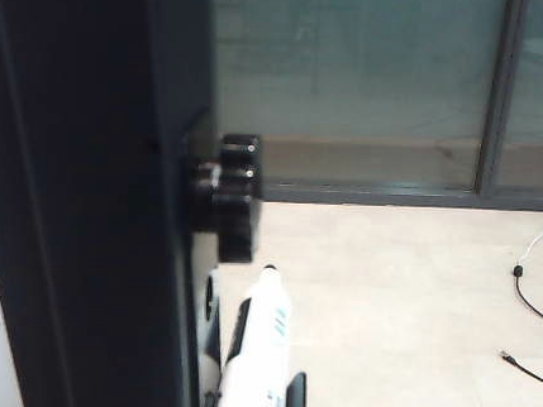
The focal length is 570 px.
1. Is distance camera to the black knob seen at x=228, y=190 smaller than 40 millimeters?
no
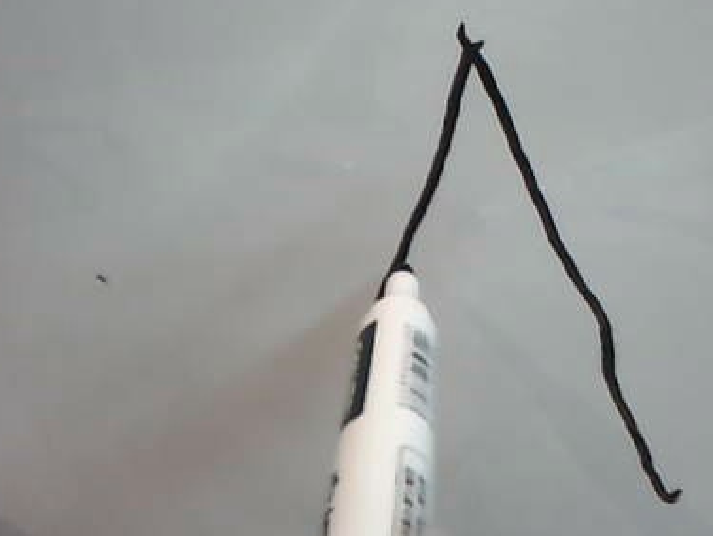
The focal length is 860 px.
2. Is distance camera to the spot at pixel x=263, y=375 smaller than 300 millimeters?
yes
